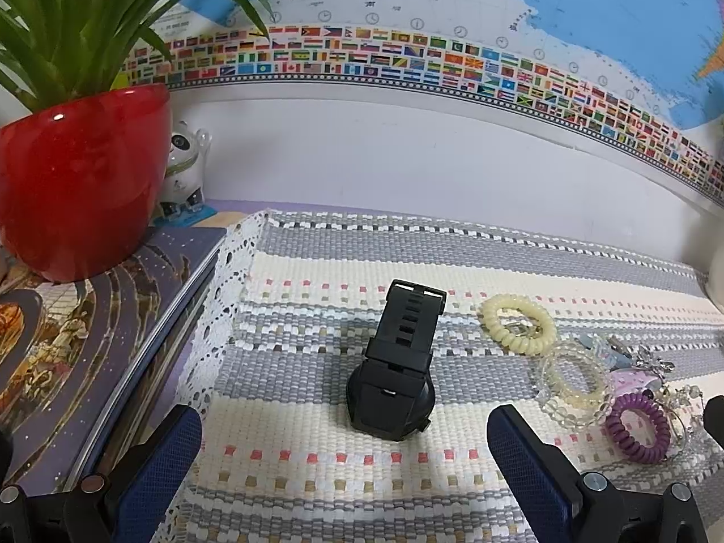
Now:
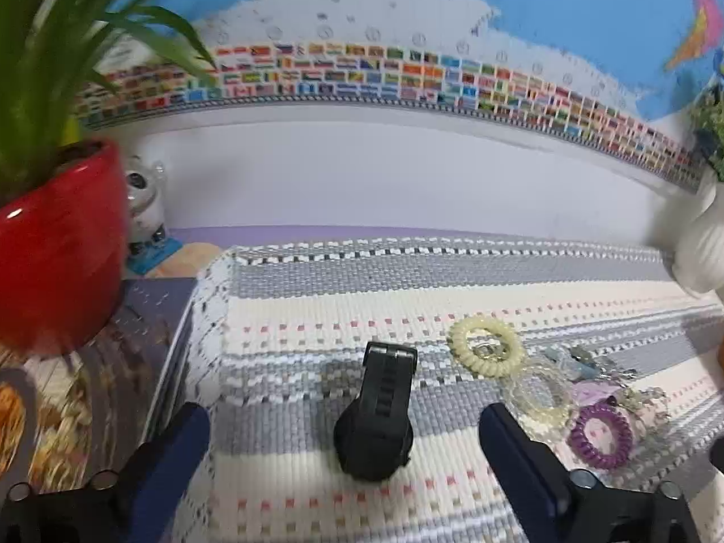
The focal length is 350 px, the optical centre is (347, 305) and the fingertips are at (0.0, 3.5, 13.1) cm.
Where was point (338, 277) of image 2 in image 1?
[369, 247]
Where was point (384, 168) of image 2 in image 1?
[424, 154]
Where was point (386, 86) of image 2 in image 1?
[429, 73]
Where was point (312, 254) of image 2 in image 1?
[345, 223]
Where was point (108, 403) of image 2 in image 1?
[109, 322]
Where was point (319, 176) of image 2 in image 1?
[359, 157]
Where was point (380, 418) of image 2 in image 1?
[400, 347]
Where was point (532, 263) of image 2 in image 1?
[567, 259]
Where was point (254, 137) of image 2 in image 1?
[298, 113]
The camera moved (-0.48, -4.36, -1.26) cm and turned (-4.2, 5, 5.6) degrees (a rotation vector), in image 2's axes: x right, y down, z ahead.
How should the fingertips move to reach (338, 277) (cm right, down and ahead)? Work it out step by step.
Same point in image 1: (369, 247)
Lens distortion: small
Corrected for the turn = (369, 247) rotated by (4.2, -5, -5.6) degrees = (331, 220)
Shift in y = 220 - 277 = -57 px
Pixels from centre = 220 - 305 = -85 px
Depth = (focal length × move down - pixels from centre × move ahead) / shift = (350 × (-4.36) - (-85) × (-1.26)) / (-57) = (-1526 - 107.1) / (-57) = -1633.1 / (-57) = 28.7 cm
Right of the camera = (x - centre x) × depth / focal length = (338 - 347) × 28.7 / 350 = -0.7 cm
Down from the camera = (y - centre y) × depth / focal length = (277 - 305) × 28.7 / 350 = -2.3 cm
From the fingertips = (right, down, depth) - fingertips = (-0.7, -2.3, 28.7) - (0.0, 3.5, 13.1) = (-0.7, -5.8, 15.6) cm
Would closing now pinch that exact spot? no
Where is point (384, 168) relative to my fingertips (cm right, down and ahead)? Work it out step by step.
Same point in image 1: (424, 154)
Lens distortion: too large to triangulate
Depth by eye ≈ 32.3 cm
Right of the camera ≈ 3.7 cm
Down from the camera ≈ -13.4 cm
From the fingertips = (right, down, depth) - fingertips = (3.7, -13.4, 32.3) - (0.0, 3.5, 13.1) = (3.7, -16.9, 19.2) cm
Would closing now pinch that exact spot? no
